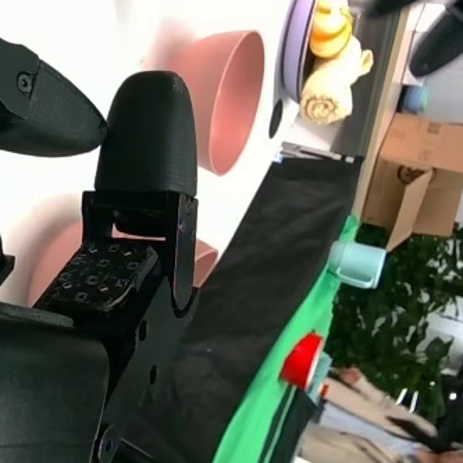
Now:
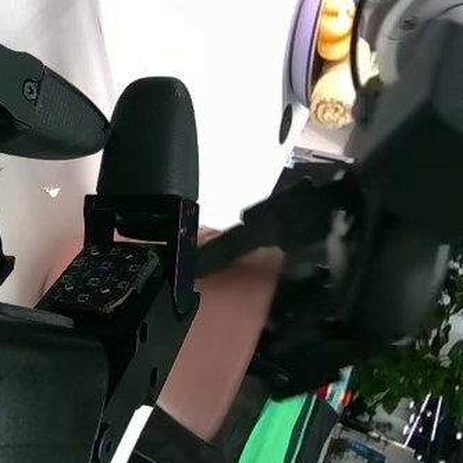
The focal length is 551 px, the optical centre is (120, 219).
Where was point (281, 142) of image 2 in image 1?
[270, 137]
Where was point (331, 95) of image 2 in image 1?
[321, 92]
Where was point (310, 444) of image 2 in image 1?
[288, 434]
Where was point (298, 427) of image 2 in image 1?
[277, 417]
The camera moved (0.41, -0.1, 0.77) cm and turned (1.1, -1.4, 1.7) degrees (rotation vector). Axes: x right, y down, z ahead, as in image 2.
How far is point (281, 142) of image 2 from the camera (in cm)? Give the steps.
In image 1: (270, 137)
Lens distortion: small
Without the rotation = (270, 137) rotated by (-1.1, 1.4, -1.7) degrees = (282, 143)
Parallax in x = 282 - 281 = 1 px, too small to triangulate
Depth by eye ≈ 76.7 cm
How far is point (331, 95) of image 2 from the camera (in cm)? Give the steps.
In image 1: (321, 92)
Lens distortion: small
Without the rotation = (321, 92) rotated by (-1.1, 1.4, -1.7) degrees = (332, 96)
Parallax in x = 332 - 331 = 1 px, too small to triangulate
Depth by eye ≈ 66.8 cm
